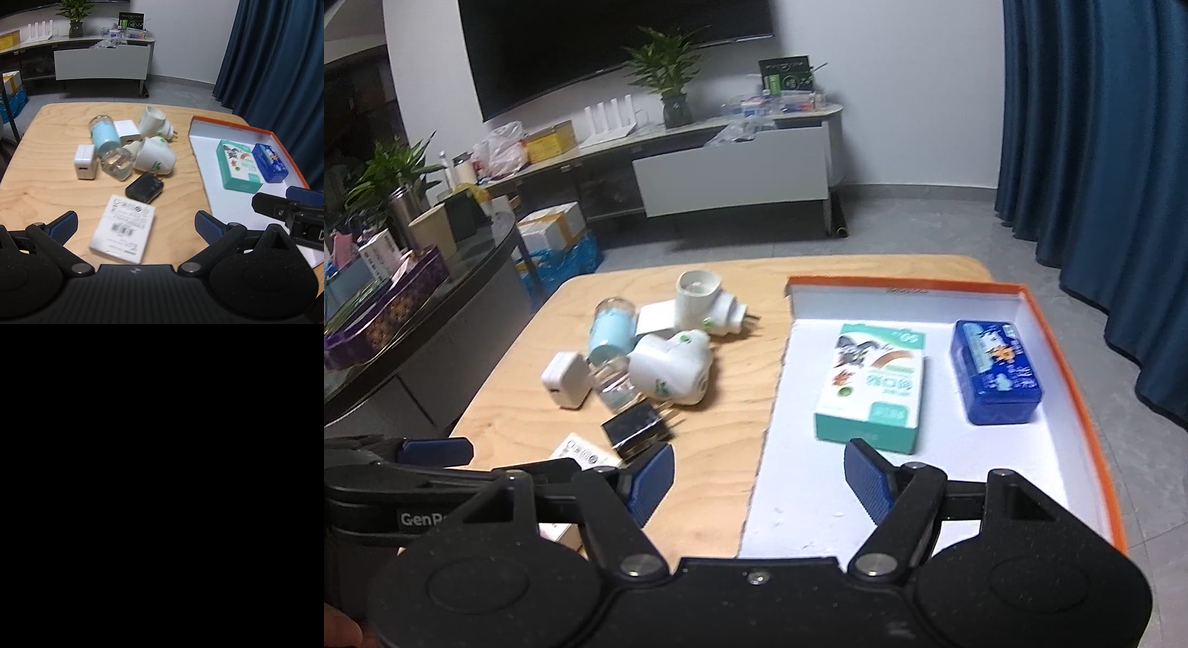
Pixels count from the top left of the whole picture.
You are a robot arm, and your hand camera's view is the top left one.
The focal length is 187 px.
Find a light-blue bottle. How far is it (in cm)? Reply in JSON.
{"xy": [104, 134], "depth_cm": 28.8}
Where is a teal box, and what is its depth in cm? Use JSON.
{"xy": [239, 166], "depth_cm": 28.3}
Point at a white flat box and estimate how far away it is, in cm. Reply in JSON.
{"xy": [124, 229], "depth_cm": 19.9}
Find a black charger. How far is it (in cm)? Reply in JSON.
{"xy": [145, 186], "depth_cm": 25.2}
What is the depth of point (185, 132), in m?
0.387
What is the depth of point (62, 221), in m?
0.113
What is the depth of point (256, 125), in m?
1.098
